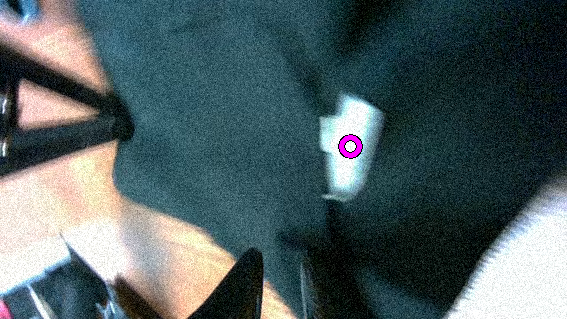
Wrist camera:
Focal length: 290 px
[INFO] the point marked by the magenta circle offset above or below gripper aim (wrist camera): 1.0 in up.
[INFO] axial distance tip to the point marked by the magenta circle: 1.5 in.
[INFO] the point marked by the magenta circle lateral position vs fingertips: 1.1 in right.
